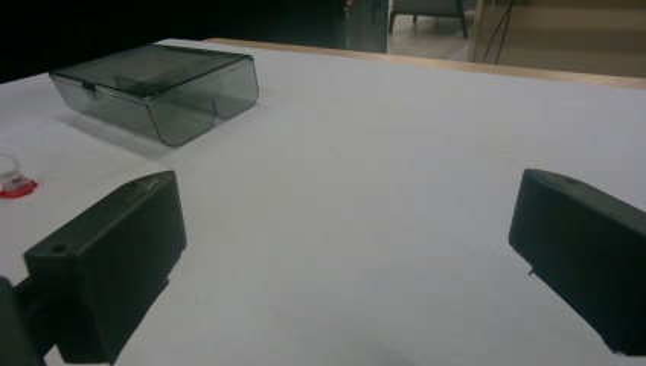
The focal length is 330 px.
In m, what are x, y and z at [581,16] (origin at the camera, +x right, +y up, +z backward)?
(0.908, 0.585, -1.154)

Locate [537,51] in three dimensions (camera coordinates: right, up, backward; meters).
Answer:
(0.831, 0.510, -1.272)

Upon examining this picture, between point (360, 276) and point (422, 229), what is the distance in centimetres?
4.8

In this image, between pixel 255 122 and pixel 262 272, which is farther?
pixel 255 122

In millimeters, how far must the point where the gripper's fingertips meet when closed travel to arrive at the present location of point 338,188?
111

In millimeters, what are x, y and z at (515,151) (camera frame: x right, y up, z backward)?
(141, 23, -240)

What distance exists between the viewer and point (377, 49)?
207.4cm

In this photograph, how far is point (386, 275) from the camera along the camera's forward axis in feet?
0.53

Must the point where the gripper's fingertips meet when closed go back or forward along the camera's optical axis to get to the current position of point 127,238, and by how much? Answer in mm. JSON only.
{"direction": "back", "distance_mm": 47}

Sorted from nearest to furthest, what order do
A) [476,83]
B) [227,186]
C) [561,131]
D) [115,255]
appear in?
1. [115,255]
2. [227,186]
3. [561,131]
4. [476,83]

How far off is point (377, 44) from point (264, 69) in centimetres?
179.9

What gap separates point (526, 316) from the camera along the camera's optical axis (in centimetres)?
13.7

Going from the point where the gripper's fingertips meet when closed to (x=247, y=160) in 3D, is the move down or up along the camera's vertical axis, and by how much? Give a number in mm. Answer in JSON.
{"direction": "up", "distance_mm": 24}

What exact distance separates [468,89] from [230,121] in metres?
0.24

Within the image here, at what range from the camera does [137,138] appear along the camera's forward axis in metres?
0.31

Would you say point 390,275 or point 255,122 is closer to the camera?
point 390,275

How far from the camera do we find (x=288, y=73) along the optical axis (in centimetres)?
43.2

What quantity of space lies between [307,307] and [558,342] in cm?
10.1

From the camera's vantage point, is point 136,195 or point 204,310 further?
point 204,310

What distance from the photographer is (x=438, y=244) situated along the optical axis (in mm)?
175

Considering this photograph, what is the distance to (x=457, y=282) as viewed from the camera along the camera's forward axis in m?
0.15

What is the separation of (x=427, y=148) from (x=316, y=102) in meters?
0.14

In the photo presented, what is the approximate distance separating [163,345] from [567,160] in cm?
26.4

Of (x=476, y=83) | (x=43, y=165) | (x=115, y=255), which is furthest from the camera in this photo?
(x=476, y=83)

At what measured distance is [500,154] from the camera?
0.24 metres

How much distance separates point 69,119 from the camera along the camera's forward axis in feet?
1.19

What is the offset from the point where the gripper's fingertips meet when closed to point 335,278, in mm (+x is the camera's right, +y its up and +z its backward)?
(-2, -40, -50)
